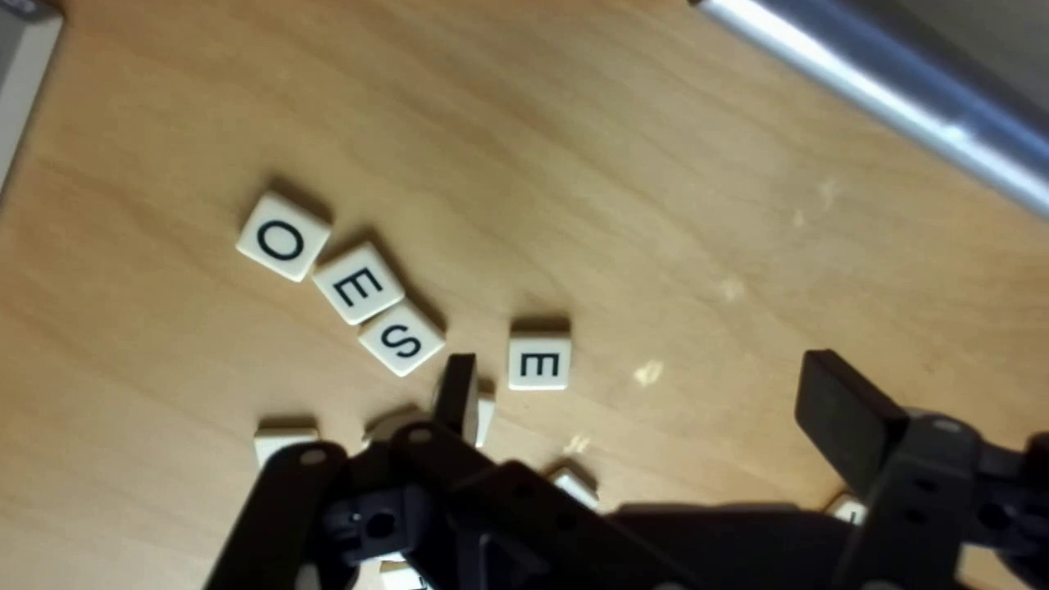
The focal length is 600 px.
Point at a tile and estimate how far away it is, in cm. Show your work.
Pixel: (285, 234)
Opposite edges: (249, 217), (316, 257)
Apparent span = sqrt((316 - 249)**2 + (257 - 217)**2) = 78 px
Real span ~ 1.9 cm
Depth = focal length * real span / apparent span = 600 * 1.9 / 78 = 14.6 cm
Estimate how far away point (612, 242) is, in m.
0.17
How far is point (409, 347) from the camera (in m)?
0.17
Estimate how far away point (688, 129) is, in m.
0.15
